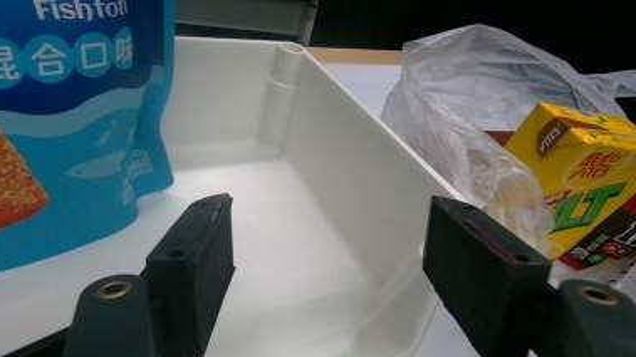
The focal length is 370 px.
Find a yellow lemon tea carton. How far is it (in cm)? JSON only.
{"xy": [583, 148], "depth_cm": 18.4}
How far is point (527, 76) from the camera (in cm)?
33.2
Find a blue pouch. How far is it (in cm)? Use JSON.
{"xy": [54, 66], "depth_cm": 13.2}
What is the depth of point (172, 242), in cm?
7.8
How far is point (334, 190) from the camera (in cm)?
23.9
